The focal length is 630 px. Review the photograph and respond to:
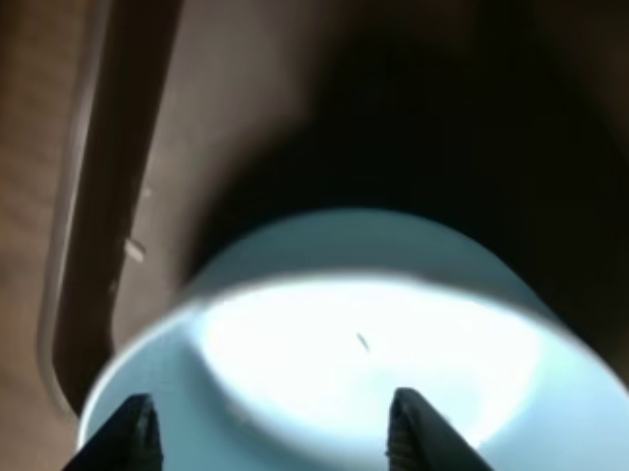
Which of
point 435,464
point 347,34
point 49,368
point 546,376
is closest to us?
point 435,464

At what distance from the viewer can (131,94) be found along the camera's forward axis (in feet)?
0.474

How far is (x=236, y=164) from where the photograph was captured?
15.3cm

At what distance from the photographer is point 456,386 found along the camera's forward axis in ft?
0.572

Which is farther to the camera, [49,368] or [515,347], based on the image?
[49,368]

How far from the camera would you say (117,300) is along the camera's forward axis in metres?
0.176

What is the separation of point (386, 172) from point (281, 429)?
83 millimetres

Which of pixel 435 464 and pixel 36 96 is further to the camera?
pixel 36 96

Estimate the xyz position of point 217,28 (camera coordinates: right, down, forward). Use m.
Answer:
(-0.021, -0.046, 0.137)

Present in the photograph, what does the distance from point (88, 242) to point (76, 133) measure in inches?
1.23

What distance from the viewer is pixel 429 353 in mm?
169

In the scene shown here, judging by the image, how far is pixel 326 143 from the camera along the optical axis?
14.9cm

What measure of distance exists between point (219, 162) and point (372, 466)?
0.104 metres

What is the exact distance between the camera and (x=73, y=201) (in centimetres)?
15.7

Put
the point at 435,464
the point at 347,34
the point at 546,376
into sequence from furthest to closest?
1. the point at 546,376
2. the point at 347,34
3. the point at 435,464

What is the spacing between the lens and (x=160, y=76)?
0.467 ft

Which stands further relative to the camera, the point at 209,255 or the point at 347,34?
the point at 209,255

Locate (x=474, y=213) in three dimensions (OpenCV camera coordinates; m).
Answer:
(0.039, -0.006, 0.156)

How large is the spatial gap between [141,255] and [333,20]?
0.261 ft

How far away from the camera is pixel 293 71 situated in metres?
0.141

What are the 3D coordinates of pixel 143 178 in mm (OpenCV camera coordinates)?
(-43, -14, 156)

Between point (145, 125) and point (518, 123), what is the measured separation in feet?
0.285

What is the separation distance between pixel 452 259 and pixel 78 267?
0.098m
